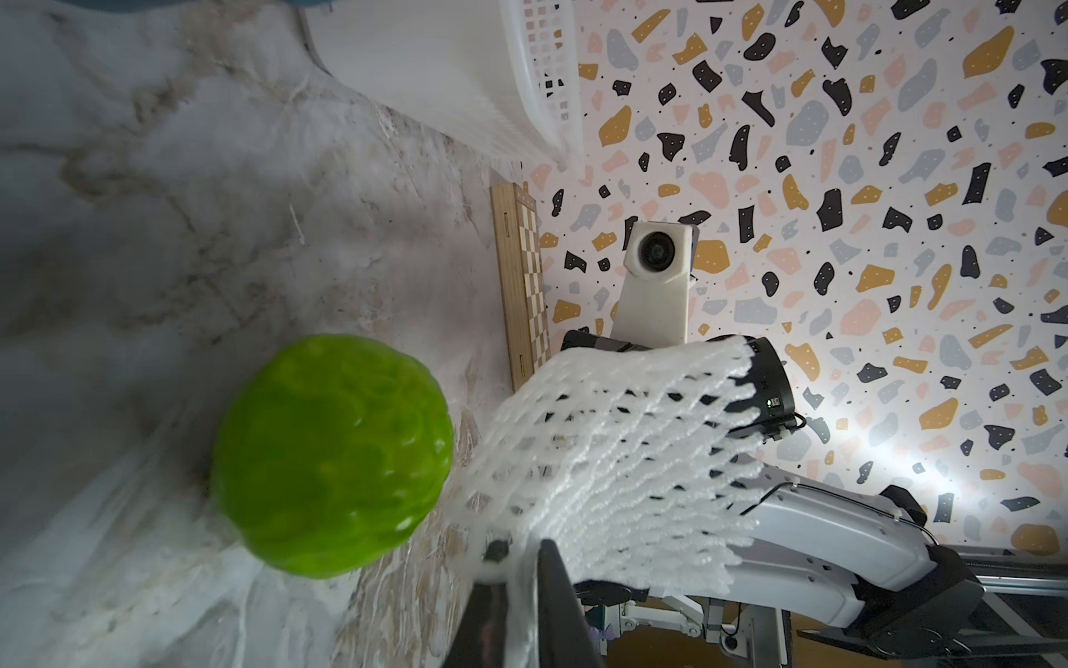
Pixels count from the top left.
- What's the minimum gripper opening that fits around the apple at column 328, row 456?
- 64 mm
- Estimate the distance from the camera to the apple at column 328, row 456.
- 102 mm
